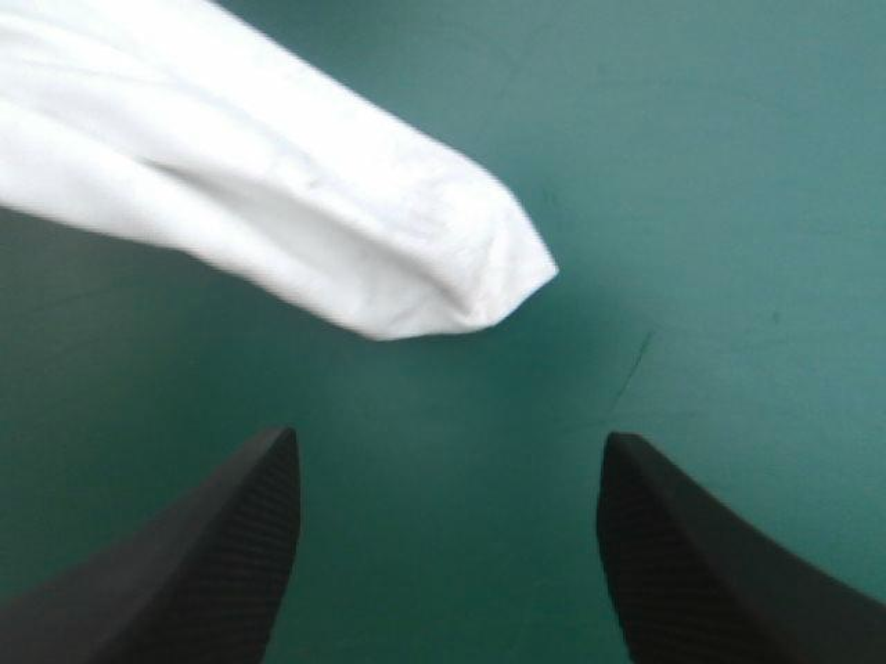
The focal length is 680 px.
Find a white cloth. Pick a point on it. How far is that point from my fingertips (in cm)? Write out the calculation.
Where the fingertips would meet: pixel (448, 479), depth ≈ 12.2 cm
White cloth: pixel (161, 125), depth ≈ 20.8 cm
Forward = object depth - fingertip depth = 20.8 - 12.2 = 8.6 cm
Right of the fingertips ≈ -8.6 cm
Down from the fingertips ≈ -8.5 cm
Total distance = √(forward² + right² + down²) = √(8.6² + (-8.6)² + (-8.5)²) = 14.8 cm
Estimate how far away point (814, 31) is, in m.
0.19
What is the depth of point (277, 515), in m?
0.11
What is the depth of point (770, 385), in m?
0.20
